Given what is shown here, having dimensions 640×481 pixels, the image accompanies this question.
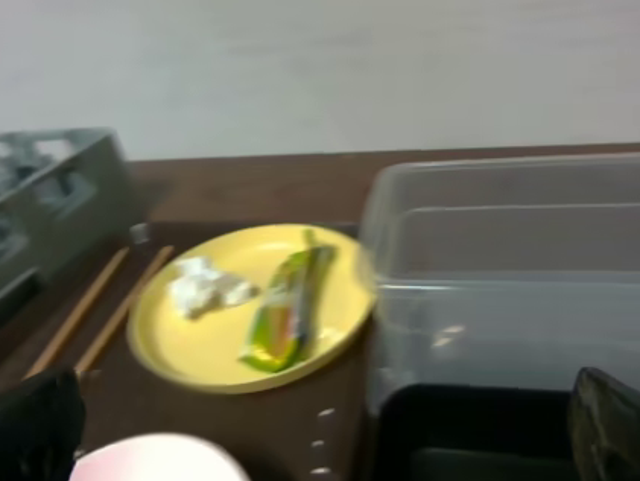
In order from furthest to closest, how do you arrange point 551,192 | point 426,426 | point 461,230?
point 461,230
point 551,192
point 426,426

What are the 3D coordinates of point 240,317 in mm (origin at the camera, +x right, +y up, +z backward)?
(-60, -58, -376)

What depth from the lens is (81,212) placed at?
1.568ft

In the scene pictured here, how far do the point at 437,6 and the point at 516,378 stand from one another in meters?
0.413

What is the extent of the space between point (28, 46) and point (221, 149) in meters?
0.302

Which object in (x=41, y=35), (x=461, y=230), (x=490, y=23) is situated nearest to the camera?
(x=461, y=230)

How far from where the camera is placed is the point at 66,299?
434mm

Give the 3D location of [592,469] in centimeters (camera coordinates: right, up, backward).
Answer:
(4.8, -4.0, -8.8)

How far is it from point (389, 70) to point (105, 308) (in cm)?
38.7

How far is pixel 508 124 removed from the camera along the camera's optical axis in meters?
0.553

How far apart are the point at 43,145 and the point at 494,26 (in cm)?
52.0

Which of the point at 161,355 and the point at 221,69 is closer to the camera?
the point at 161,355

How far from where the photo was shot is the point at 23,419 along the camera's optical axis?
7.8 cm

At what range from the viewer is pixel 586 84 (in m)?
0.510

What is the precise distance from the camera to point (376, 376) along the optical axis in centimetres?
30.7

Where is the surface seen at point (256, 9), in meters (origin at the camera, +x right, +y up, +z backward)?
(-0.073, 0.265, -0.560)

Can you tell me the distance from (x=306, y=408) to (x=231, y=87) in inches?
17.55

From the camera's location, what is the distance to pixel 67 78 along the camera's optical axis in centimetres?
67.6

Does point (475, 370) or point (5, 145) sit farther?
point (5, 145)

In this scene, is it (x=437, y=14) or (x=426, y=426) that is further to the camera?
(x=437, y=14)

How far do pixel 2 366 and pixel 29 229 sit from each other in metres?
0.119

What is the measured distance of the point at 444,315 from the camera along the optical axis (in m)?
0.227

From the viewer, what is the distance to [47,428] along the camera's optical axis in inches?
3.31
